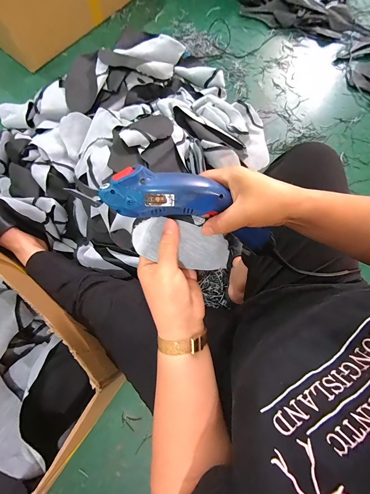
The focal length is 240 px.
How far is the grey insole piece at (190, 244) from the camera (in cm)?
29.4
